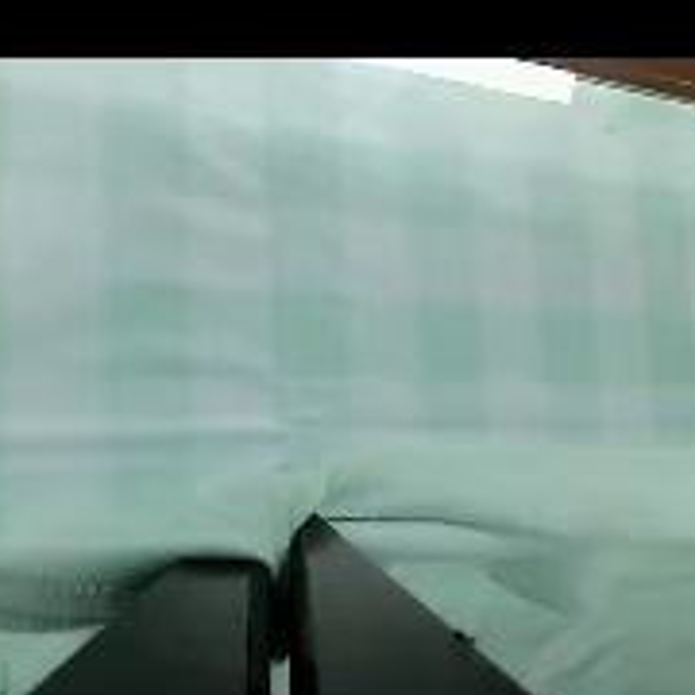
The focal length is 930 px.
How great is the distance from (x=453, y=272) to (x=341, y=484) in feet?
0.42

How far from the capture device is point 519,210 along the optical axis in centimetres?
50.3

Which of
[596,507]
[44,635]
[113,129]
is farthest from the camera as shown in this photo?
[596,507]

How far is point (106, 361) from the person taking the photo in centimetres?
37.5

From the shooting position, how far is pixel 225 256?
41.0 cm

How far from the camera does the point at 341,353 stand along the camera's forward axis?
431 mm

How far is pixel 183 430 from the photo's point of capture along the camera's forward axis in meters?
0.38

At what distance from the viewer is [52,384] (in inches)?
14.24

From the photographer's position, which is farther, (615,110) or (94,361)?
(615,110)

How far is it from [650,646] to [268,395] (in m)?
0.25

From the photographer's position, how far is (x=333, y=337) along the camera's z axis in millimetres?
432

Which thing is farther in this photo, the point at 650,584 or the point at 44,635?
the point at 650,584

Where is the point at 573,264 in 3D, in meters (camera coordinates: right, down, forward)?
(0.123, -0.045, 0.517)

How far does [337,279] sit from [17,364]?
15.5cm

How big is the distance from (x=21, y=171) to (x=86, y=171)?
0.089ft

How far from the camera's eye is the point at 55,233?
0.37 meters

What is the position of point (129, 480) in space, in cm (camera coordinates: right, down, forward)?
(-8.8, 5.4, 37.0)

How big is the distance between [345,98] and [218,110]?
7.0 cm

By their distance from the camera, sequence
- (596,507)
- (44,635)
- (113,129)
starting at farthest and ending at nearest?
(596,507) > (113,129) > (44,635)

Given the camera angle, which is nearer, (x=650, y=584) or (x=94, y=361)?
(x=94, y=361)

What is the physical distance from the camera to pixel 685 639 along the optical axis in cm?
50.3

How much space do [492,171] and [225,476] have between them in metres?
0.22

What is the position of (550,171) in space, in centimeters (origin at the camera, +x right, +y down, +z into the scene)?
(11.0, -9.6, 51.9)
